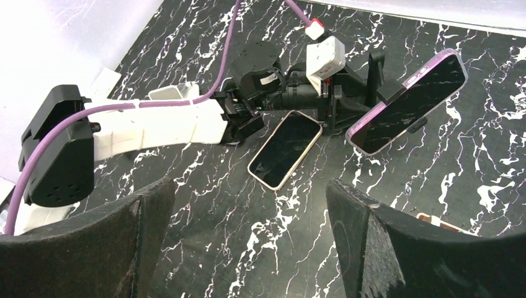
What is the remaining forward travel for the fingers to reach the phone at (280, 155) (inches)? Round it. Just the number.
9

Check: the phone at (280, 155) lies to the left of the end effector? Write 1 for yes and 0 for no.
0

